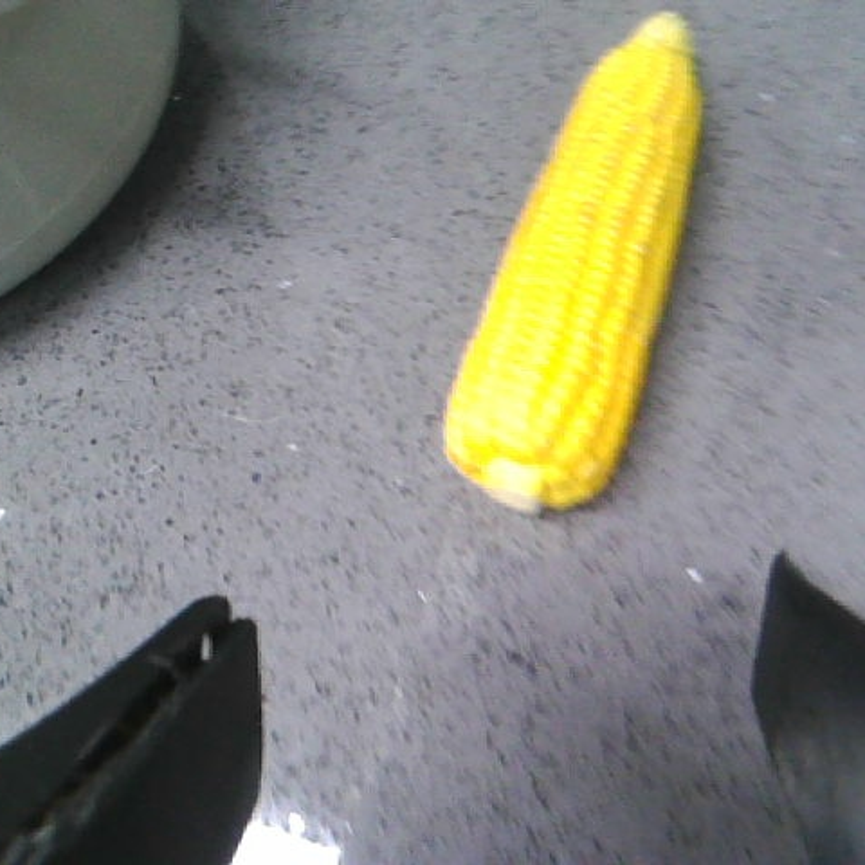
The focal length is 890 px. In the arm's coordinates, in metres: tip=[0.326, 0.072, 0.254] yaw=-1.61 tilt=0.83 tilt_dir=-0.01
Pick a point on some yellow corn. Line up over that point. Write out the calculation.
Yellow corn: at (546, 391)
Where the gripper would land: (531, 766)
Offset right in the image ≈ 0.009 m
Offset up in the image ≈ 0.087 m
Image right, in the arm's axes = (cos(yaw), sin(yaw)) = (cos(-1.61), sin(-1.61)) = (-0.039, -0.999)
Image up, in the arm's axes = (-sin(yaw), cos(yaw)) = (0.999, -0.039)
Move = offset right · image right + offset up · image up = 0.009 · (-0.039, -0.999) + 0.087 · (0.999, -0.039) = (0.087, -0.012) m
New position = tip + move = (0.326, 0.072) + (0.087, -0.012) = (0.413, 0.060) m
Length of the move = √(0.087² + (-0.012)²) = 0.088 m
Lined up before moving (within 0.02 m)? 0.088 ≥ 0.02, so no
